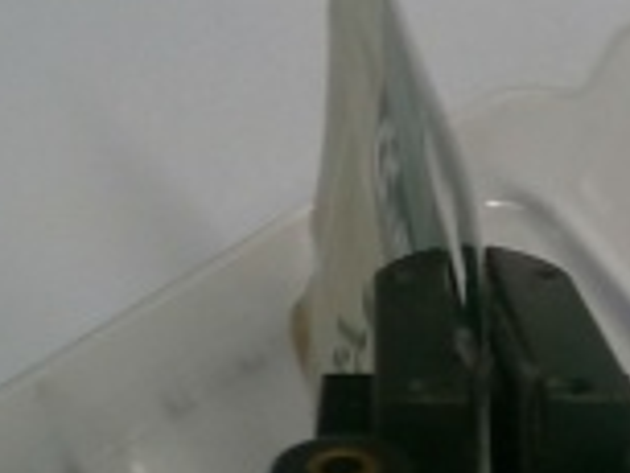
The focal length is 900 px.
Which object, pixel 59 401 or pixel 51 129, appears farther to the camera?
pixel 51 129

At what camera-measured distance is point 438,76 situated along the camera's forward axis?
321mm

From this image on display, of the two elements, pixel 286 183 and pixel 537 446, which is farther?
pixel 286 183

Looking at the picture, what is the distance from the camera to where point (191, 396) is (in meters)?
0.28

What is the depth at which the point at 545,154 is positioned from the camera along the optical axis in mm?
306

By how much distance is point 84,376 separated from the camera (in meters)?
0.29

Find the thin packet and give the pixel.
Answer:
(385, 154)

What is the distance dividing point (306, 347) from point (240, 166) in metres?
0.07

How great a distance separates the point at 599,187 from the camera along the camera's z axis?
299 millimetres

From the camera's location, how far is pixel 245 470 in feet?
0.89

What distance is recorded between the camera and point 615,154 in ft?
1.00

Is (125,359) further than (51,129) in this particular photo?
No

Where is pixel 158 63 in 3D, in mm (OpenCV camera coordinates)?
(-56, -62, 333)

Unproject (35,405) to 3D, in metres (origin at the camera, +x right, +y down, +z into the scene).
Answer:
(-0.087, 0.053, 0.285)

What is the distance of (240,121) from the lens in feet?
1.05

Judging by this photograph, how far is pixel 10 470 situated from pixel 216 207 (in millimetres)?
105

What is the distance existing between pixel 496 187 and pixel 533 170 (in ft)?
0.05

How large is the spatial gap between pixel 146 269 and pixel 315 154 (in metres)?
0.07
